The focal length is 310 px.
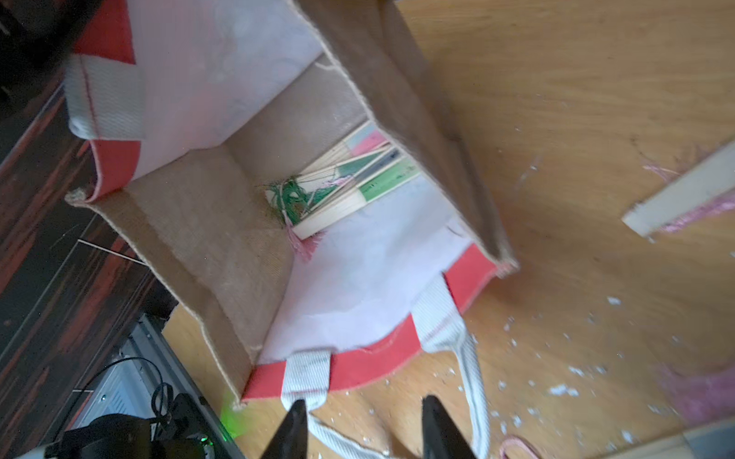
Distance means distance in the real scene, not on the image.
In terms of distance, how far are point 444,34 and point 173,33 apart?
1.379 ft

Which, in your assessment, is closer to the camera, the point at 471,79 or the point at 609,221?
the point at 609,221

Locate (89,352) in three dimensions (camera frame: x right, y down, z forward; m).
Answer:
(-0.492, 0.204, 0.517)

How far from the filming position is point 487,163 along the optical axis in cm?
36.0

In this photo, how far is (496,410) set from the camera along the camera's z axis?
0.26 meters

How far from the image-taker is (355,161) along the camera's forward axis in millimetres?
345

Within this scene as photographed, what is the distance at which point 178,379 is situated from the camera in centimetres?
44.5

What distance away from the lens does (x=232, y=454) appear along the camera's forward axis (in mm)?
350

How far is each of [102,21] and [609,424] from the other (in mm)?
384

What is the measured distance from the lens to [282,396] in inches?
8.51

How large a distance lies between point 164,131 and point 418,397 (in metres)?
0.29

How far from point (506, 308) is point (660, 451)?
124mm

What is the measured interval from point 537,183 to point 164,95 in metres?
0.33

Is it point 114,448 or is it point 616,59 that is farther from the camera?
point 616,59

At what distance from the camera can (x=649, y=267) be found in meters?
0.26

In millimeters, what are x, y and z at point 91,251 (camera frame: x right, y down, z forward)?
(-448, 34, 479)

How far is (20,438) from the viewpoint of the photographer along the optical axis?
0.48 m

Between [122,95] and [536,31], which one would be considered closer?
[122,95]

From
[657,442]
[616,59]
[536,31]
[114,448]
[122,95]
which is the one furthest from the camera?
[536,31]

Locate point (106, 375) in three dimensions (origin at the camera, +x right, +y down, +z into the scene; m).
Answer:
(-0.474, 0.248, 0.531)

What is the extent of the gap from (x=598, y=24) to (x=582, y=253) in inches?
10.43

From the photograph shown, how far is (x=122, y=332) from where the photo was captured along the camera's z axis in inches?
21.56

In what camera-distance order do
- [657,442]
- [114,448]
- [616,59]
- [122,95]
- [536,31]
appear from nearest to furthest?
[122,95] < [657,442] < [114,448] < [616,59] < [536,31]
